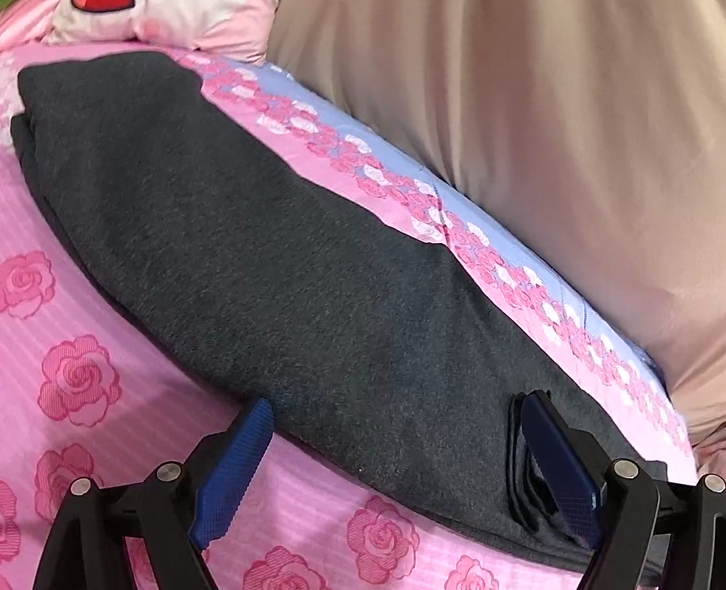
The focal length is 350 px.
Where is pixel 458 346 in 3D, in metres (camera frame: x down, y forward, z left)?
(0.035, 0.233, -0.066)

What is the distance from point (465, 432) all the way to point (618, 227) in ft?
1.312

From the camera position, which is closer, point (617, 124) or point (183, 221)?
point (183, 221)

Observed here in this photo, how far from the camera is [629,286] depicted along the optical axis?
1.461 ft

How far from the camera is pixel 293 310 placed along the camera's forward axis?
173 mm

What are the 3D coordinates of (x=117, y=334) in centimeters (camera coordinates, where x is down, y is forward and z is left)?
(1.5, 12.0, 10.3)

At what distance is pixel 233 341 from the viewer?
14.3 centimetres

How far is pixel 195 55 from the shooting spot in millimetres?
356

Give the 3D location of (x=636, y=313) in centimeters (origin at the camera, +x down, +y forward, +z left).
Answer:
(3.0, 48.1, -47.9)

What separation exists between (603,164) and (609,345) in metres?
0.301

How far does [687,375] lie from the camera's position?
1.561 ft

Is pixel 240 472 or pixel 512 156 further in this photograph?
pixel 512 156

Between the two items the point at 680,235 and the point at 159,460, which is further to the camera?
the point at 680,235

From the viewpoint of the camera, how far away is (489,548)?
140mm

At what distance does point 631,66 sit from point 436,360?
41.1cm

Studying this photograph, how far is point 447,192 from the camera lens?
0.478m

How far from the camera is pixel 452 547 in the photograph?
0.133m

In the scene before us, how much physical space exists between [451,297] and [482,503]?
0.153m

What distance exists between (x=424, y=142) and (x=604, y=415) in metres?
0.432

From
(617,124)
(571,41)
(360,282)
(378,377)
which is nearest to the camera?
(378,377)

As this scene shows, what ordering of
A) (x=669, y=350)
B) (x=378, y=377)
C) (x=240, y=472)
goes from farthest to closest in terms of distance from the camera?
(x=669, y=350), (x=378, y=377), (x=240, y=472)

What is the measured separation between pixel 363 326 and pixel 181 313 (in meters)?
0.098

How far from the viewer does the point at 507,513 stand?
0.516ft
